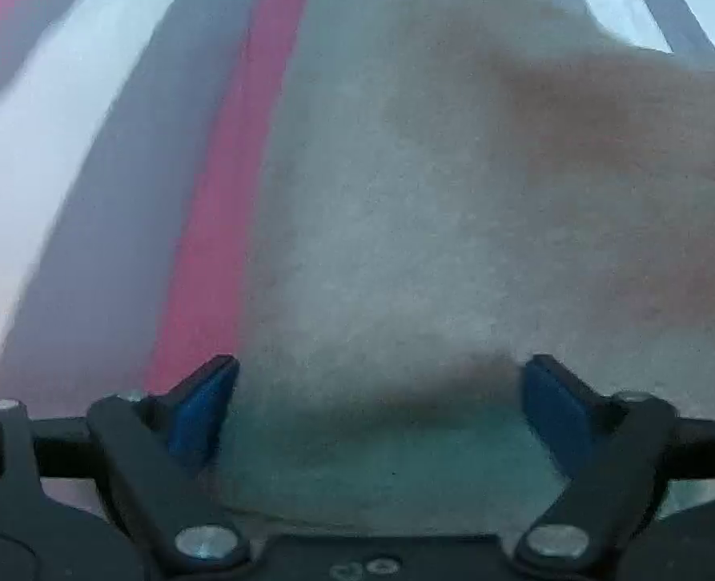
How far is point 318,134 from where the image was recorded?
6.71 inches

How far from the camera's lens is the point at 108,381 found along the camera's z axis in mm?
163

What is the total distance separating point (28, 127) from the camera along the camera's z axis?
0.688 ft

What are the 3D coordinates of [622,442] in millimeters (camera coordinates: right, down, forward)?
(40, 24, 84)

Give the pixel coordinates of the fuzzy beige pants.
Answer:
(479, 199)

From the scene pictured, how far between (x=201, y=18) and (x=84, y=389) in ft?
0.643

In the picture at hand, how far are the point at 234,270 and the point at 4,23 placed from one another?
0.202 m

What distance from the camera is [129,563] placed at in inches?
2.29

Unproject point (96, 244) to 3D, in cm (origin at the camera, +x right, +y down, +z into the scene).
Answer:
(-8.8, -1.4, 18.7)

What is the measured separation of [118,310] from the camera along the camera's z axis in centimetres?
17.6

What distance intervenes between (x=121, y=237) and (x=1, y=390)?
0.066m

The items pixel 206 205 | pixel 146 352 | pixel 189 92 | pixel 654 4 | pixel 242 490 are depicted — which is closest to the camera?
pixel 242 490

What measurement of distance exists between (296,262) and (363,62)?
78mm

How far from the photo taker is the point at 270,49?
26.0 centimetres

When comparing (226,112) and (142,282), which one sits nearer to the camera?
(142,282)

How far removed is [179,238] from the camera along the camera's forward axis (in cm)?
19.4

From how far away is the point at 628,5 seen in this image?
361 mm

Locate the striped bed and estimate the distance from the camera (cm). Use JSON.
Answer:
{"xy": [94, 71], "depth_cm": 23.4}

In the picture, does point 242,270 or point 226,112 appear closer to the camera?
point 242,270
